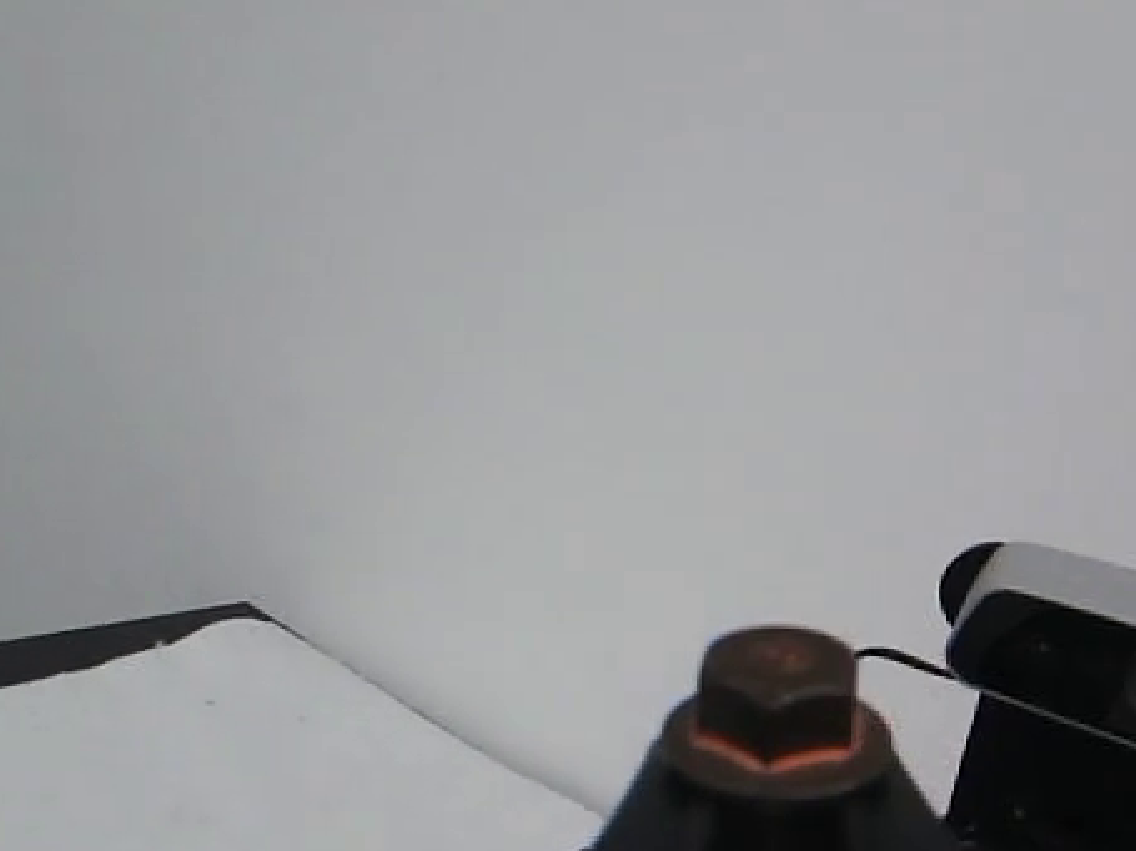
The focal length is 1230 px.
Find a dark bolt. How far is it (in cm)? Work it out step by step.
Pixel: (775, 700)
Edges: (697, 696), (855, 696)
Size in the image = 855 - 697 = 158 px
True size ~ 1.4 cm
Distance from the camera = focal length * true size / size in the image = 1230 * 1.4 / 158 = 10.9 cm
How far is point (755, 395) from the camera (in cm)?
64.1
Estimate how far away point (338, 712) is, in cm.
74.7
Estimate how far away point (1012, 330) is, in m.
0.586
